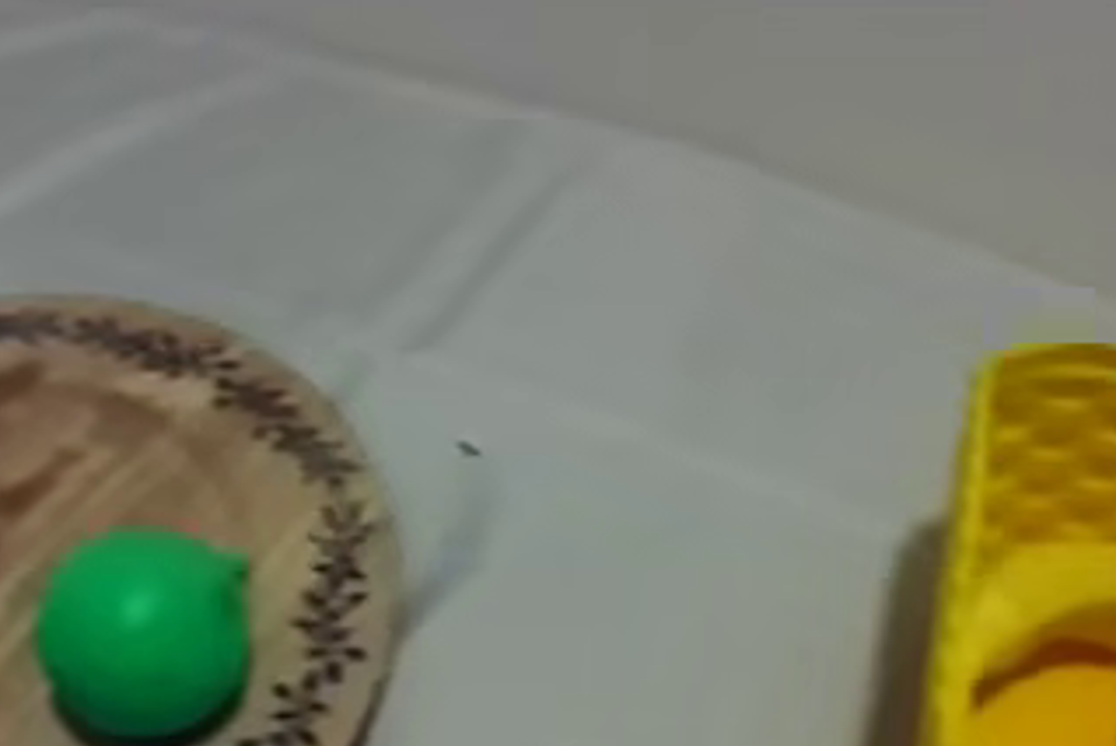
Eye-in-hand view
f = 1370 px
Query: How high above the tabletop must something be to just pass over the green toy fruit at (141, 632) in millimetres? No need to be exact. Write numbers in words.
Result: sixty millimetres
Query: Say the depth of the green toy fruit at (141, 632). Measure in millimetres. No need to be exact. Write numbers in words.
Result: three hundred sixty-six millimetres
